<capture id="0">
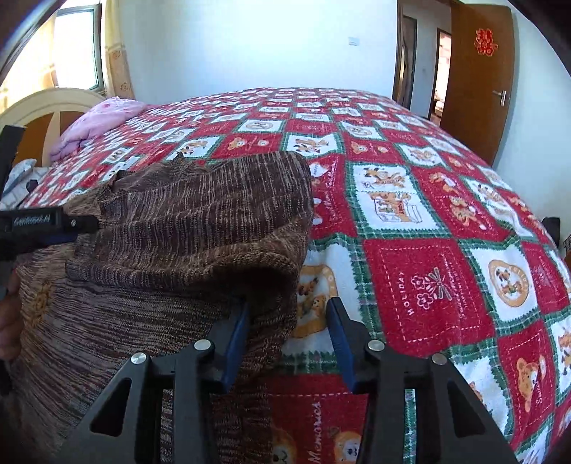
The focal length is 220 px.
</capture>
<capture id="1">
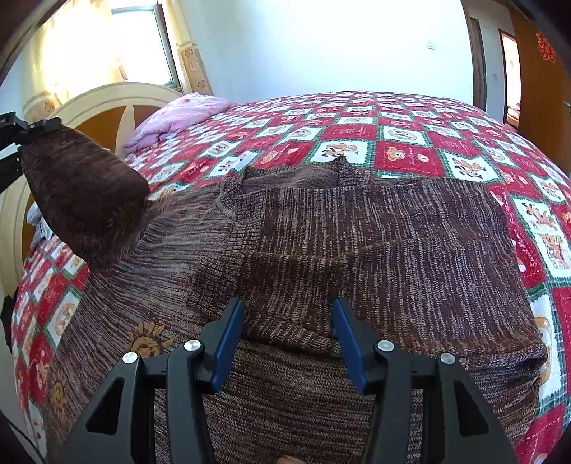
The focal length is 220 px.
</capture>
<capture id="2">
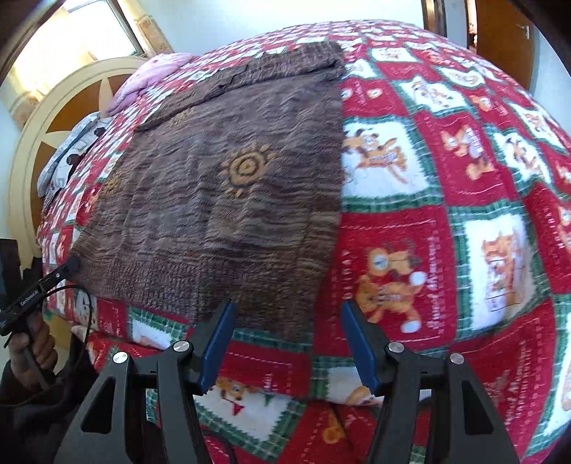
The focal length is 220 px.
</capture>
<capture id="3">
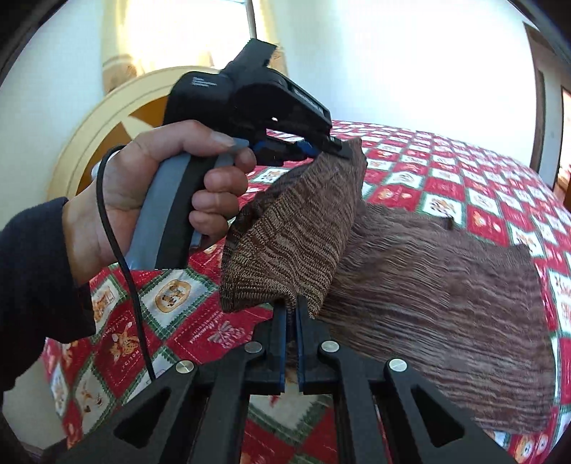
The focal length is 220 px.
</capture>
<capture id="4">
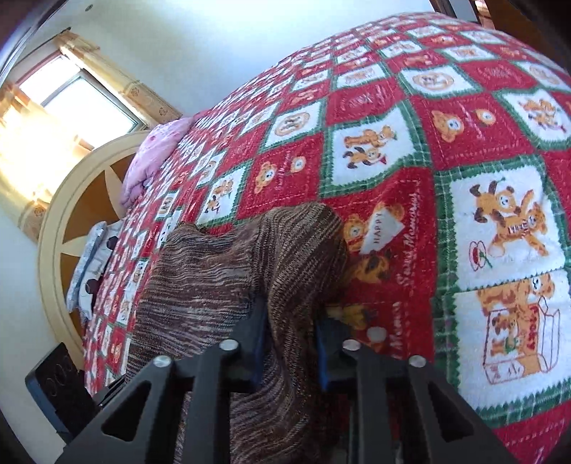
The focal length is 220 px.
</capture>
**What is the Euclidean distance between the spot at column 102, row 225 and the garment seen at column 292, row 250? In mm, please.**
1234

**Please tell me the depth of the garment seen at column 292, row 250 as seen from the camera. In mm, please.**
109

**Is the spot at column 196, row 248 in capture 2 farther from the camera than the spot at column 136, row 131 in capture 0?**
No

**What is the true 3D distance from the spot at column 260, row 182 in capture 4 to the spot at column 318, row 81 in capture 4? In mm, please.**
259

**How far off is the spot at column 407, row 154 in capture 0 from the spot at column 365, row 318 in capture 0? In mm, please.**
303

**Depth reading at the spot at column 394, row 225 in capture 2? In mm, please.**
126

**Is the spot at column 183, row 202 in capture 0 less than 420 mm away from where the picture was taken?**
Yes

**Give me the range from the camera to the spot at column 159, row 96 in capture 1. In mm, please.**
1075

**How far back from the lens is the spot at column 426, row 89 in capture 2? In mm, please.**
181

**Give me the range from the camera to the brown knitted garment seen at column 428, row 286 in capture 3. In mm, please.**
171

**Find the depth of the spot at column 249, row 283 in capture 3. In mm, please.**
114

